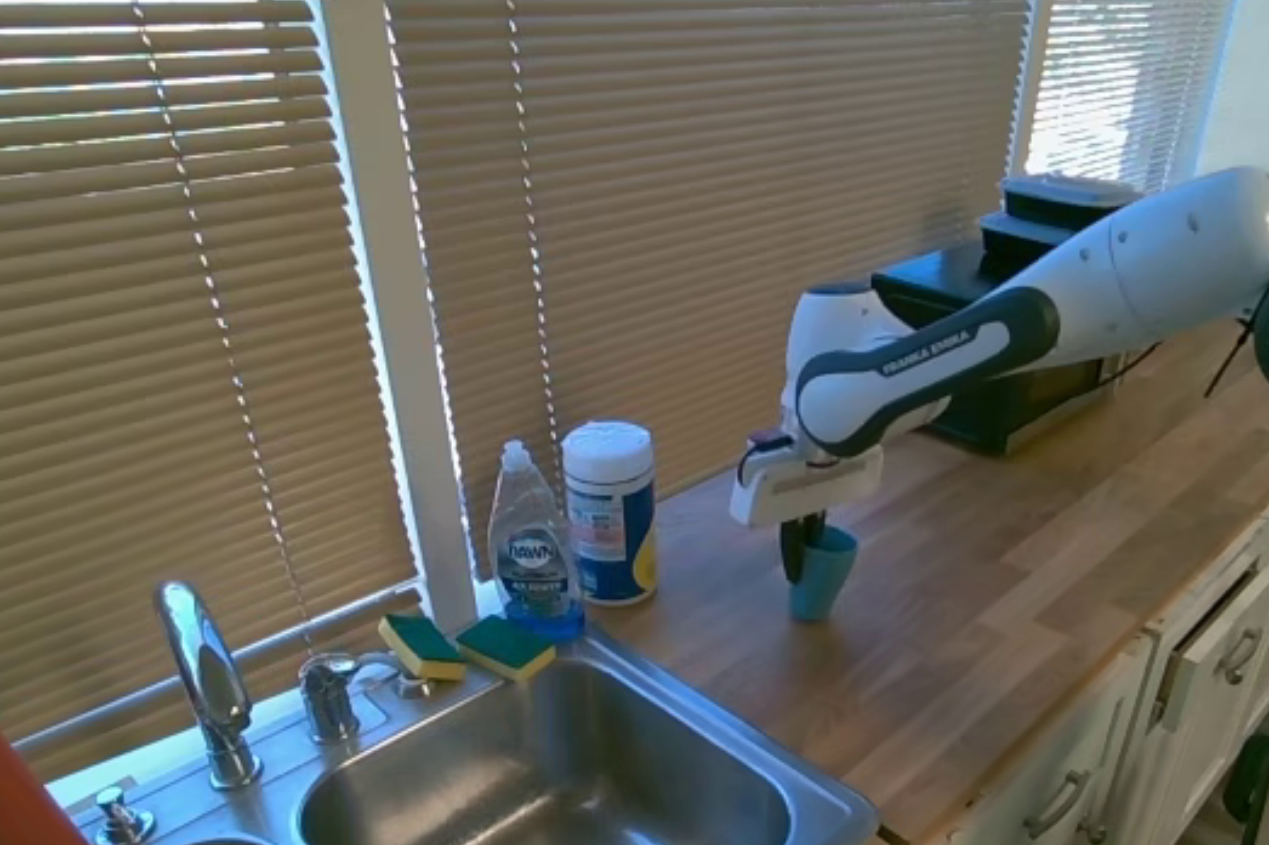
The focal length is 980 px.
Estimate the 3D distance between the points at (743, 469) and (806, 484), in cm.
8.6
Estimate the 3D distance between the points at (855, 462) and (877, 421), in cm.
23.6
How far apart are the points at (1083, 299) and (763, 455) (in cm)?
36.7
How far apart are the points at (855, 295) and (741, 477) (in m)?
0.22
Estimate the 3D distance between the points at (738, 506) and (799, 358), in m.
0.17
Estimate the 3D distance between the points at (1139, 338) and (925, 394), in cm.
17.0
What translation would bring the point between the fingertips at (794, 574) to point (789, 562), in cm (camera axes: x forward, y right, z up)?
-1.8, -0.8, 1.5
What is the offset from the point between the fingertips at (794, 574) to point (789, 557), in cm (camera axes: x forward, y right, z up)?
-2.2, -0.8, 2.1
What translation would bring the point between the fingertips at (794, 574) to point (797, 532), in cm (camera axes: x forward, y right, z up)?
-5.0, -0.3, 4.9
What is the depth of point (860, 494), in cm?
113.6
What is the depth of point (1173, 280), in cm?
72.7
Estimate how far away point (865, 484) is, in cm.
113.3
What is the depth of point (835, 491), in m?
1.11
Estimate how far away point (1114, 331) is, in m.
0.77
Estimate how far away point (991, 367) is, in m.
0.80
